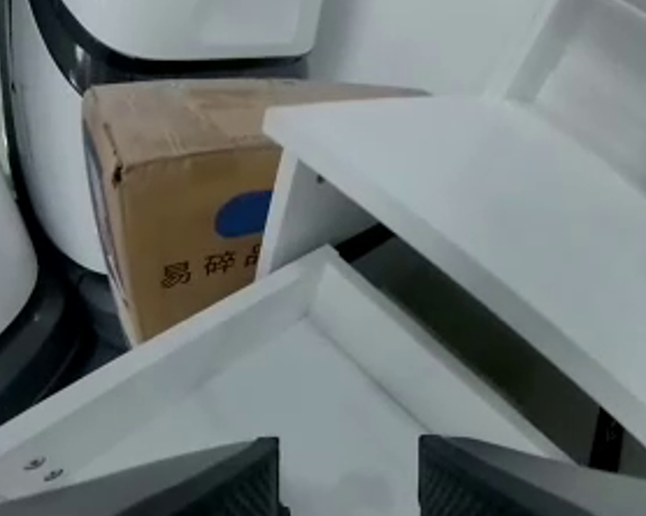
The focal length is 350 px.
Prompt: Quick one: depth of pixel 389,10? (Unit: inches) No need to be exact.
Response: 27 in

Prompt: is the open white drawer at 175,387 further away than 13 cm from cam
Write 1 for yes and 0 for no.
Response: 1

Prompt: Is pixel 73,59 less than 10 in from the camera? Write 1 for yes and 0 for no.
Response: 0

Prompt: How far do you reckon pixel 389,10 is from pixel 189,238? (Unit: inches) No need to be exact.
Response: 26 in

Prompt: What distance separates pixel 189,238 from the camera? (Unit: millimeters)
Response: 357 mm

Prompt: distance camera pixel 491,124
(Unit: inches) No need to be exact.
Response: 13 in

